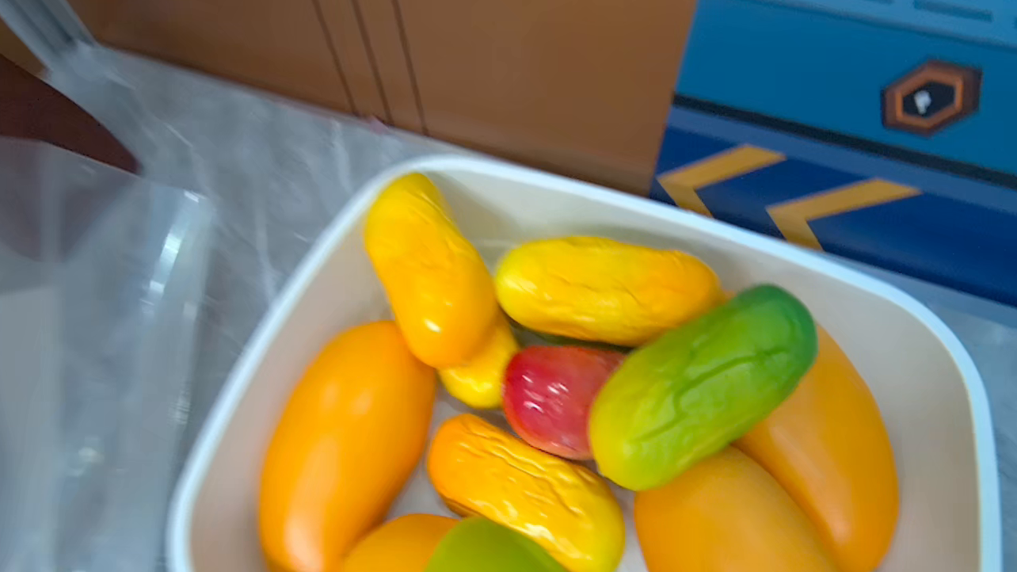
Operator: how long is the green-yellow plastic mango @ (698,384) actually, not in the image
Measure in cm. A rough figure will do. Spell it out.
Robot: twelve centimetres
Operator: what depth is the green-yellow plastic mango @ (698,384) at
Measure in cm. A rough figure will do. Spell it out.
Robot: twenty-four centimetres
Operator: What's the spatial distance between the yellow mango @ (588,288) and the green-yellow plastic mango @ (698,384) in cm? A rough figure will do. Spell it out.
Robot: seven centimetres
